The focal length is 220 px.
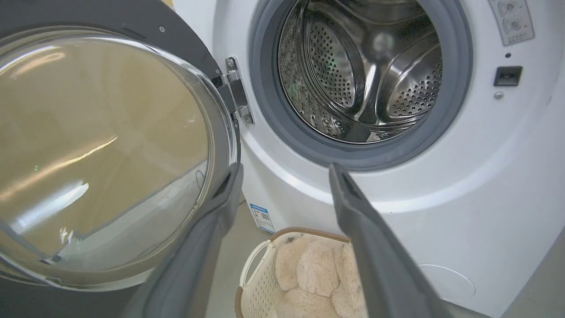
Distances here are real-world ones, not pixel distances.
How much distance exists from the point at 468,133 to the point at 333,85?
19.45 inches

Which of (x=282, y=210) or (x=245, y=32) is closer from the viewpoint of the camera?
(x=245, y=32)

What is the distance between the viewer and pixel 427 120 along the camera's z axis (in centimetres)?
28.8

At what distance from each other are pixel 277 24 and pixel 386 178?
31.9cm

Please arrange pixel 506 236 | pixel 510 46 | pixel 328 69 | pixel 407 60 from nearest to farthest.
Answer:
pixel 510 46 → pixel 506 236 → pixel 407 60 → pixel 328 69

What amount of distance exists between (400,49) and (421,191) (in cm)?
42.1

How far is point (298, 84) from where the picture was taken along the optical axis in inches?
27.45

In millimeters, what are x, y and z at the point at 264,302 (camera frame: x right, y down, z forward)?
(-35, 315, 469)

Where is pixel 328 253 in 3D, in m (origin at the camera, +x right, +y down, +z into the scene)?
(0.099, 0.195, 0.441)

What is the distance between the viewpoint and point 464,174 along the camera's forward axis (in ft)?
0.976

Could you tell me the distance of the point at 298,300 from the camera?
42.0 cm

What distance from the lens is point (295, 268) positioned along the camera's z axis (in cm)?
47.9

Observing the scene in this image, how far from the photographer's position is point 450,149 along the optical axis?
0.293 metres

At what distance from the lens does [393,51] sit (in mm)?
578

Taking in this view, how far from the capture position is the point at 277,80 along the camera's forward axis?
1.437ft

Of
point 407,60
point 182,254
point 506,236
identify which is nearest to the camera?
point 182,254

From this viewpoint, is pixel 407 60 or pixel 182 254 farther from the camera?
pixel 407 60

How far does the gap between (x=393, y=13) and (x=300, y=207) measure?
54.3cm

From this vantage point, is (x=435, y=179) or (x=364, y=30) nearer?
(x=435, y=179)

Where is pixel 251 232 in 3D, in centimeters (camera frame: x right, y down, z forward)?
(-10.1, 25.8, 76.0)

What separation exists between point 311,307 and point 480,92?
16.96 inches

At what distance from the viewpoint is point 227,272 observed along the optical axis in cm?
64.3

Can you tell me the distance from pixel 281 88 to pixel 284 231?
33.1 centimetres
